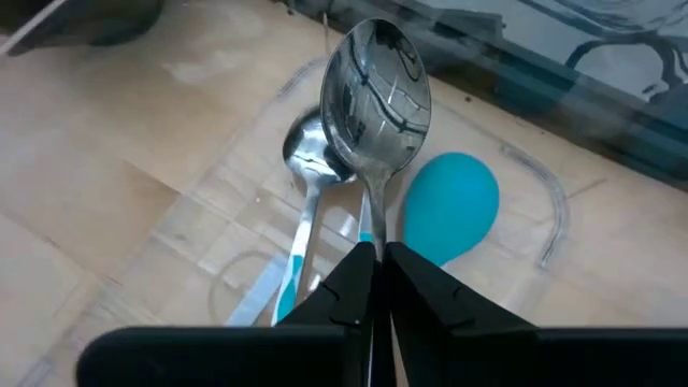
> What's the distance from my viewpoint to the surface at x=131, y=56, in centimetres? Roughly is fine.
18
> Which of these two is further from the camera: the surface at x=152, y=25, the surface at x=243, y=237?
surface at x=152, y=25
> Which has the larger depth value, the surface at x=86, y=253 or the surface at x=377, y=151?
surface at x=86, y=253
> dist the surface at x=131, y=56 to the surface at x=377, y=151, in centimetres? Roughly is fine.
15
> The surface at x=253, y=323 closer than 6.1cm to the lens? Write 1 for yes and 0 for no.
0
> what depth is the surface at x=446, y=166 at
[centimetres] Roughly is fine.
14
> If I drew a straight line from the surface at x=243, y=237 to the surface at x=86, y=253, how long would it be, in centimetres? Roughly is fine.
7
